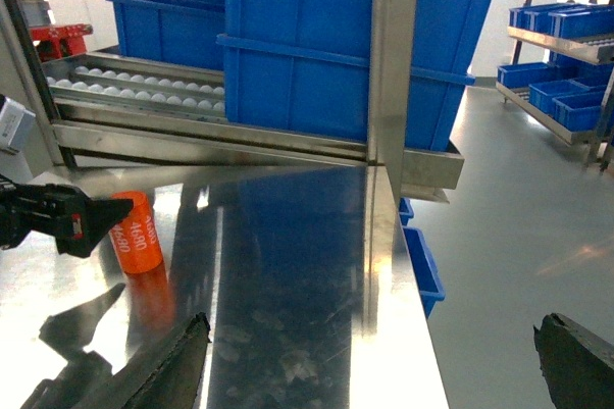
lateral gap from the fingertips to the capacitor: 229 mm to the left
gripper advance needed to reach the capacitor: 296 mm
